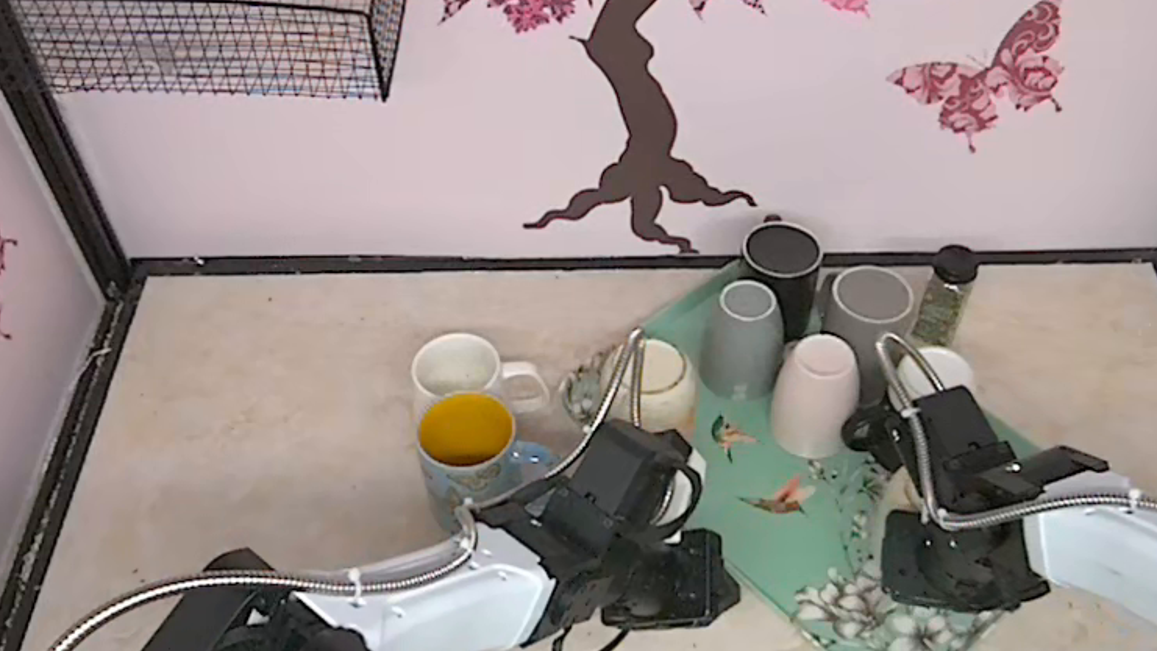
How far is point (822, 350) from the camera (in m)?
1.029
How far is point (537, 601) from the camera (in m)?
0.654
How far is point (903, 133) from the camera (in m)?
1.167
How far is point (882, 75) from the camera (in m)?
1.127
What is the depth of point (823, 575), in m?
0.986
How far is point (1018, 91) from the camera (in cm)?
115.0
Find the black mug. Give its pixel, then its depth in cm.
(783, 252), 111.1 cm
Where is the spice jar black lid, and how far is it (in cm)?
(939, 316), 112.6 cm
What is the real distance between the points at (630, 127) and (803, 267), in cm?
23.5
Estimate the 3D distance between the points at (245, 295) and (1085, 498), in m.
0.885
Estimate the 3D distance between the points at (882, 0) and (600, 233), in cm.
37.8
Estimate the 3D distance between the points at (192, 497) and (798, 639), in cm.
56.1
